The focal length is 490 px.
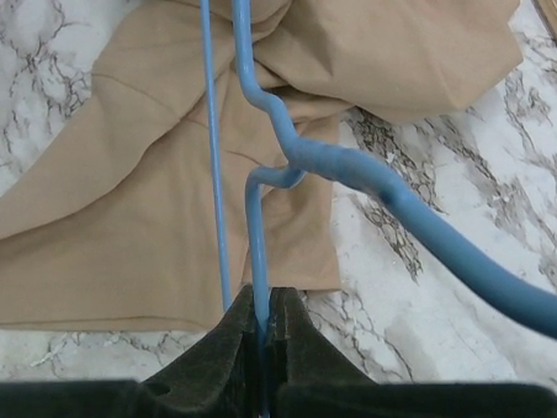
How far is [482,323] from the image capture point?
0.325m

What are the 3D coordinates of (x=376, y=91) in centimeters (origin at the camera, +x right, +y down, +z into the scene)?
(6.2, -7.4, 30.9)

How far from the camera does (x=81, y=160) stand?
0.302m

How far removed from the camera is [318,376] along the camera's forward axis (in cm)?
7.9

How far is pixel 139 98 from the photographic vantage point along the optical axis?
29.8 cm

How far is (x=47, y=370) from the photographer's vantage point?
26.9cm

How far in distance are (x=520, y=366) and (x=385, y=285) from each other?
0.357 ft

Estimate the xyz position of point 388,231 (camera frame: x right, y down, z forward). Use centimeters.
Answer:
(7.7, 1.6, 33.6)

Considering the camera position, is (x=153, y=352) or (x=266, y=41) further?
(x=266, y=41)

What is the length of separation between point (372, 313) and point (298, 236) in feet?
0.241

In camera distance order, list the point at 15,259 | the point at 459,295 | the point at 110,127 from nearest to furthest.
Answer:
the point at 15,259 < the point at 110,127 < the point at 459,295

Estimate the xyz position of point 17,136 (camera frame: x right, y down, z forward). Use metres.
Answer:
(-0.165, -0.046, 0.312)

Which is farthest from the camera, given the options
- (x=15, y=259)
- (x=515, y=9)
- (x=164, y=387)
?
(x=515, y=9)

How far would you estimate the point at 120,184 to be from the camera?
0.302 meters

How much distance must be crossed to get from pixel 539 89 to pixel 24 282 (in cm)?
41.2

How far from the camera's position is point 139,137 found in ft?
0.987

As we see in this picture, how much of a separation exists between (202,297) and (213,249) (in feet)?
0.098

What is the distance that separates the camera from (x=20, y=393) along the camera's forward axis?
0.111 ft

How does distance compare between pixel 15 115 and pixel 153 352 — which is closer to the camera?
pixel 153 352

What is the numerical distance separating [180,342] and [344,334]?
0.336 ft

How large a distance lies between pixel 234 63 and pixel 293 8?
0.050 metres

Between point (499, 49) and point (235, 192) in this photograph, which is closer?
point (235, 192)

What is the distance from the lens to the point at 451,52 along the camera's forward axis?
364 mm
